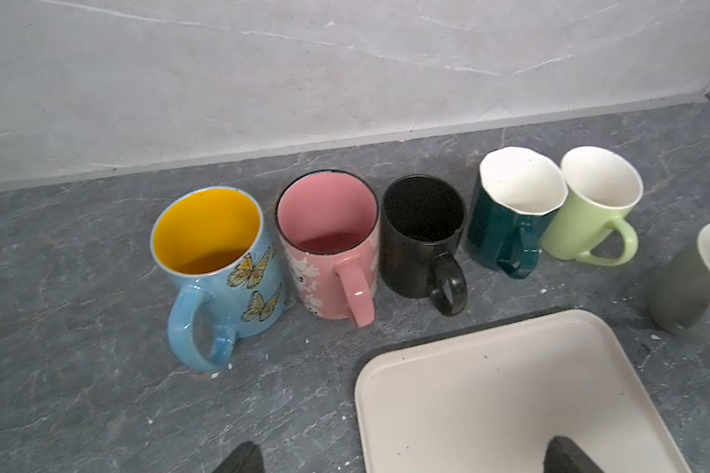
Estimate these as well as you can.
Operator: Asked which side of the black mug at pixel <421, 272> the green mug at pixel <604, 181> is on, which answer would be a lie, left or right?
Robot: left
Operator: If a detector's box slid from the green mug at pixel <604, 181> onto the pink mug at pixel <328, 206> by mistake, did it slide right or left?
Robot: left
